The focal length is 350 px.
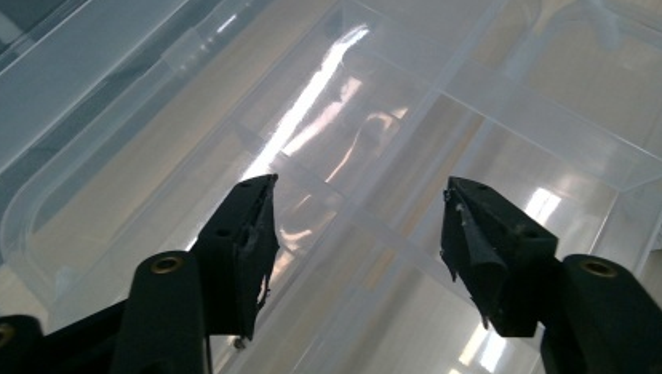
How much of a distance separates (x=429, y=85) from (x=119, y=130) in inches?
10.80

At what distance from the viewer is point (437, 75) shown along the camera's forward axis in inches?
12.24

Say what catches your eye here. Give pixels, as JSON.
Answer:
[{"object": "ribbed clear lid", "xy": [392, 96]}]

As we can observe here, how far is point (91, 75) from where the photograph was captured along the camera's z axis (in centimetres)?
31.1

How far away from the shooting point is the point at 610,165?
0.278 m

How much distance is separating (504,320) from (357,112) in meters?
0.245

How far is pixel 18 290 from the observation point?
0.846ft

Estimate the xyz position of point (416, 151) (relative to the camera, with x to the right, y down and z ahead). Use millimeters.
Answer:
(70, -30, 286)

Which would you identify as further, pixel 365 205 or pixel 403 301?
pixel 365 205

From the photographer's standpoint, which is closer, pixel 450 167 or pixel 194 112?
pixel 450 167

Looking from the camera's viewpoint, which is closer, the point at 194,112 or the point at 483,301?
the point at 483,301

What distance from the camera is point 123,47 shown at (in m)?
0.321

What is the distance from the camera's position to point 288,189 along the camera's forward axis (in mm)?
277

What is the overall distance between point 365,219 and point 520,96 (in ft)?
0.581

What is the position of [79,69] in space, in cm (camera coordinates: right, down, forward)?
(-22.4, -10.4, 30.5)

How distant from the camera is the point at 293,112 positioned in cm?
30.1

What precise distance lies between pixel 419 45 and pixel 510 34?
0.288ft

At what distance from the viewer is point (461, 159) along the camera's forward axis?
0.283 m
